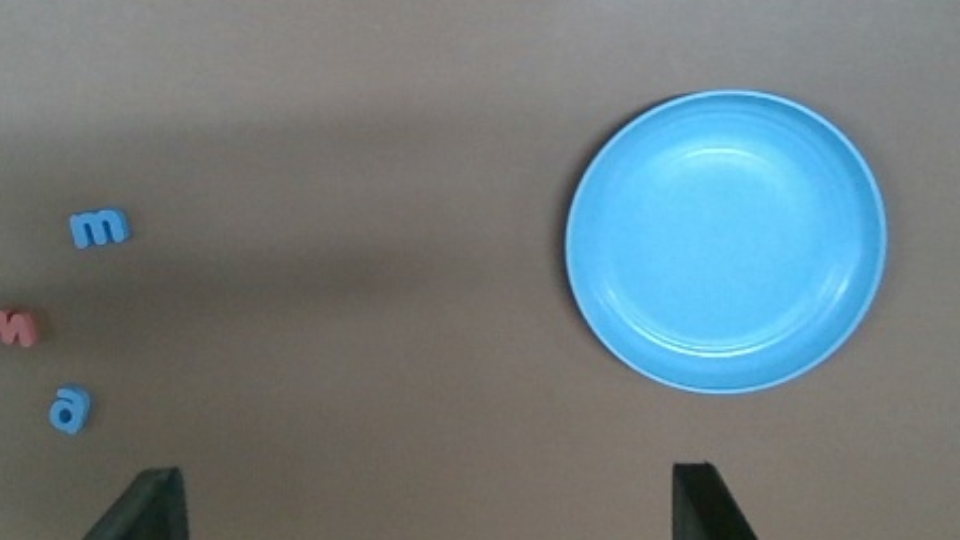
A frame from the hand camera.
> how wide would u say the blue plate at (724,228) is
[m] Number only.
0.198
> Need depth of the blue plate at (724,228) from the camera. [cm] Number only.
53.7
